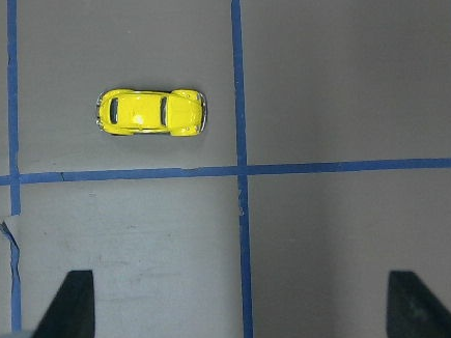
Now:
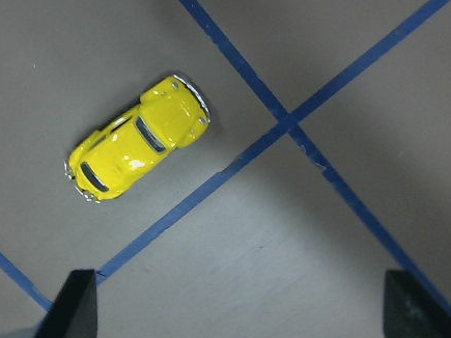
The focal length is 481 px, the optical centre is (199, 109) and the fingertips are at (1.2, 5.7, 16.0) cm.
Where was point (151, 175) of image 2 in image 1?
[142, 138]
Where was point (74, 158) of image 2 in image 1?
[110, 93]
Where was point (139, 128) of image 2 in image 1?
[161, 102]
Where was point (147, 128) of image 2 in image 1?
[165, 105]
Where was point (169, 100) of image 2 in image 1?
[188, 102]
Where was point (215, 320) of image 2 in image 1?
[103, 261]
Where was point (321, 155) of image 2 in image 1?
[247, 204]
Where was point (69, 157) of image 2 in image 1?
[107, 92]
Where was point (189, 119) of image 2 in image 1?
[190, 120]
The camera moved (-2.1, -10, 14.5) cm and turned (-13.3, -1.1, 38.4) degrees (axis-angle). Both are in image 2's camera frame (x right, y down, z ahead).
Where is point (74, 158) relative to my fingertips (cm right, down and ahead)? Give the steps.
Same point in image 1: (110, 93)
Lens distortion: small
Corrected for the turn = (110, 93) rotated by (13.3, 1.1, -38.4) degrees = (90, 45)
Parallax in y = 45 - 158 = -113 px
Pixels from centre = 45 - 109 = -64 px
Depth = (focal length * move down - pixels from centre * move ahead) / parallax = (481 * (-10) - (-64) * 14.5) / (-113) = (-4810 - (-928)) / (-113) = -3882 / (-113) = 34.4 cm
Right of the camera = (x - centre x) * depth / focal length = (74 - 199) * 34.4 / 481 = -8.9 cm
Down from the camera = (y - centre y) * depth / focal length = (158 - 109) * 34.4 / 481 = 3.5 cm
Offset = (right, down, depth) - fingertips = (-8.9, 3.5, 34.4) - (1.2, 5.7, 16.0) = (-10.1, -2.2, 18.4) cm
Is that point where the fingertips would close? no
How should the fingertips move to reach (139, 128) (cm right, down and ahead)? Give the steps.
Same point in image 1: (161, 102)
Lens distortion: small
Corrected for the turn = (161, 102) rotated by (13.3, 1.1, -38.4) degrees = (136, 20)
Parallax in y = 20 - 128 = -108 px
Pixels from centre = 20 - 109 = -89 px
Depth = (focal length * move down - pixels from centre * move ahead) / parallax = (481 * (-10) - (-89) * 14.5) / (-108) = (-4810 - (-1290.5)) / (-108) = -3519.5 / (-108) = 32.6 cm
Right of the camera = (x - centre x) * depth / focal length = (139 - 199) * 32.6 / 481 = -4.1 cm
Down from the camera = (y - centre y) * depth / focal length = (128 - 109) * 32.6 / 481 = 1.3 cm
Offset = (right, down, depth) - fingertips = (-4.1, 1.3, 32.6) - (1.2, 5.7, 16.0) = (-5.3, -4.4, 16.6) cm
Is that point where the fingertips would close? no
